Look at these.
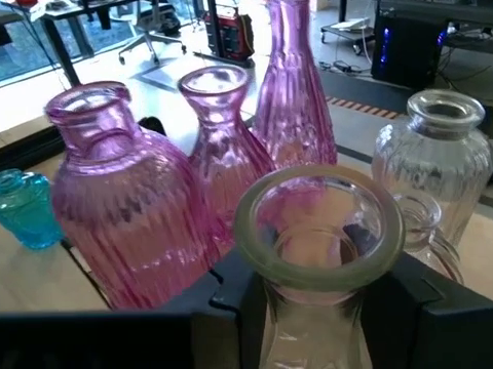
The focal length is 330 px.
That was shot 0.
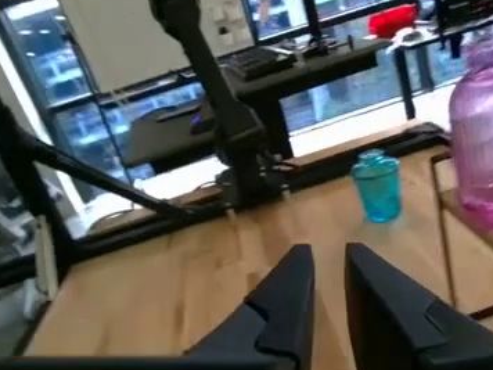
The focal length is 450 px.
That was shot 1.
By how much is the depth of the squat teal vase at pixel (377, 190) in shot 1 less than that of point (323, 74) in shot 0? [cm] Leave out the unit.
221.2
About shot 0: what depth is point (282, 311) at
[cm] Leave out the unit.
8.5
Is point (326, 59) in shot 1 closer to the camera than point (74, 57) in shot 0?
Yes.
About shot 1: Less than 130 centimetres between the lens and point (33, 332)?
Yes.
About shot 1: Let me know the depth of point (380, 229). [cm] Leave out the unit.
62.9
